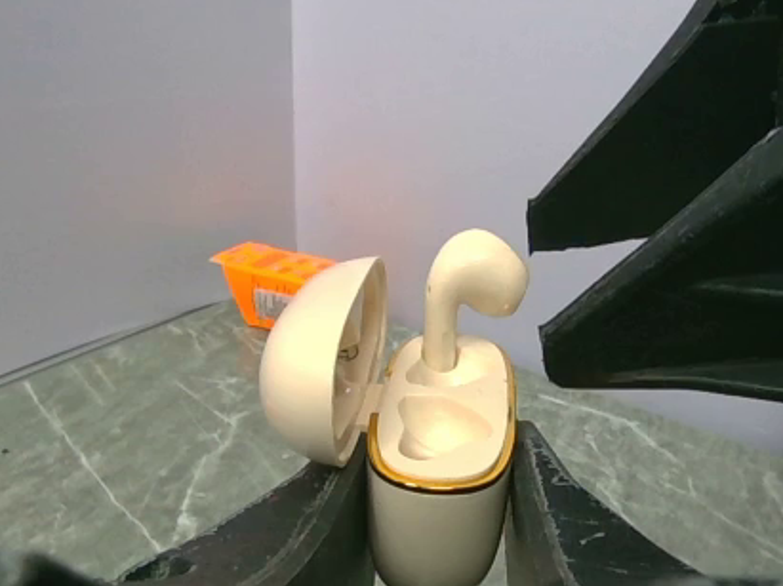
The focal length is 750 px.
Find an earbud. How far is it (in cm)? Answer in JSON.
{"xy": [477, 271], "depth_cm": 13.7}
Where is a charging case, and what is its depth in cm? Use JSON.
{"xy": [439, 429], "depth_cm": 12.1}
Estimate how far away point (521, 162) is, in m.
0.760
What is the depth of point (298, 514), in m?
0.095
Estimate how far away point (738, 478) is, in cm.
64.2
